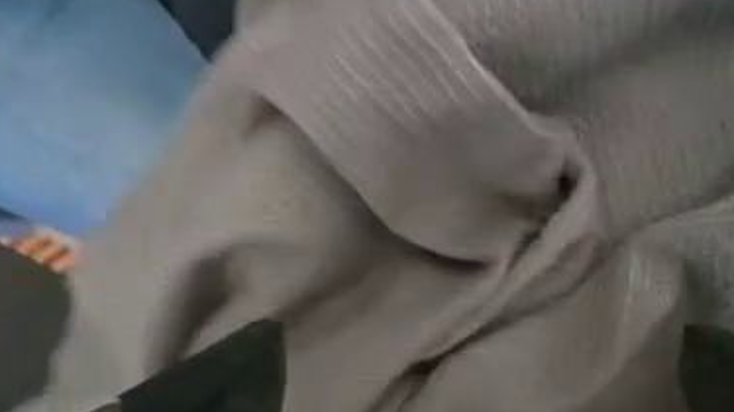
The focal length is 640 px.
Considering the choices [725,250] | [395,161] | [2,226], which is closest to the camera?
[725,250]

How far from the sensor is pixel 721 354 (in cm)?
8.9

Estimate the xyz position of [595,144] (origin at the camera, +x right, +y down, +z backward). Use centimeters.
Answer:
(5.5, -1.5, -14.9)

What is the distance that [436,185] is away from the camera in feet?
0.47

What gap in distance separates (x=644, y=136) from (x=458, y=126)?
0.154ft

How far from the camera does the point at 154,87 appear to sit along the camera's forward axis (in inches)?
24.93

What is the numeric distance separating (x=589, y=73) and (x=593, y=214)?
3.1 centimetres

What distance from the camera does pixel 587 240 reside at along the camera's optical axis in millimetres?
137

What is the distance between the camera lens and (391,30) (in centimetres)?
13.5

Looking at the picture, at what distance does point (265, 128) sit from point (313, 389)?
0.210ft

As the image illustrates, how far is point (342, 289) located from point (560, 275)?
53 mm

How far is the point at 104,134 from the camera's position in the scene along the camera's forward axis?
2.016 feet

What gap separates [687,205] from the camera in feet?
0.46

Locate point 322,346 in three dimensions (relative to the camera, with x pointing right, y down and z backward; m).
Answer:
(-0.010, 0.035, -0.158)

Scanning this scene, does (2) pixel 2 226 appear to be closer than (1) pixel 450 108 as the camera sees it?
No

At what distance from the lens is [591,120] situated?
0.488 feet

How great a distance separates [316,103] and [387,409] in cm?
7.2

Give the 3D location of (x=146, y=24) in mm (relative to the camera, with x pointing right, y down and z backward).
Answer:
(-214, -177, -659)

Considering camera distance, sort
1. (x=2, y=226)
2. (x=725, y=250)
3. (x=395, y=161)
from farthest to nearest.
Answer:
(x=2, y=226), (x=395, y=161), (x=725, y=250)

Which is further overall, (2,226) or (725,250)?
(2,226)

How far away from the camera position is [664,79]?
0.14 m

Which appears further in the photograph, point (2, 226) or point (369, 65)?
point (2, 226)

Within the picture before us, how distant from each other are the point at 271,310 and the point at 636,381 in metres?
0.09
